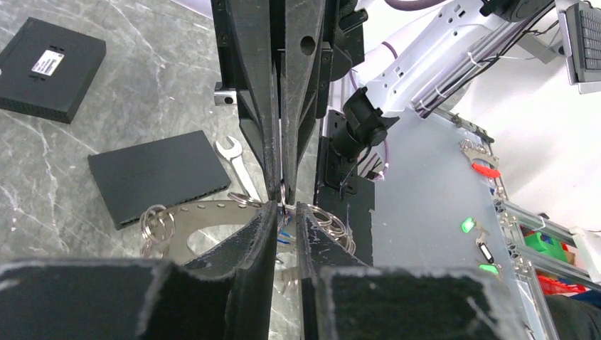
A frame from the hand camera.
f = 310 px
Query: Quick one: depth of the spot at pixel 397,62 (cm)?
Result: 46.6 centimetres
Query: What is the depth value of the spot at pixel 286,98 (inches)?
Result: 6.0 inches
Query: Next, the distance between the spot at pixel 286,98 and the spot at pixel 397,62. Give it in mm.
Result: 371 millimetres
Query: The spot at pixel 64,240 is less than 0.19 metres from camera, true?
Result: no
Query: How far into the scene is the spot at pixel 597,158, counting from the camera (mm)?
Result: 1301 millimetres
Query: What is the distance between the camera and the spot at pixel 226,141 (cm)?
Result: 52.0 centimetres
